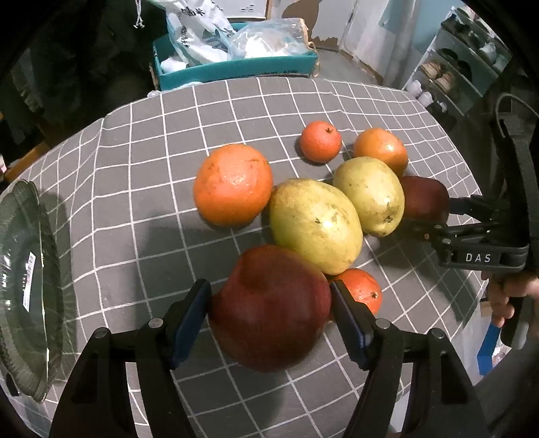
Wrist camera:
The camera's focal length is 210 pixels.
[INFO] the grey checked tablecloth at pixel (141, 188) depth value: 159mm
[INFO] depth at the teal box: 305mm
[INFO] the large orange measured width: 53mm
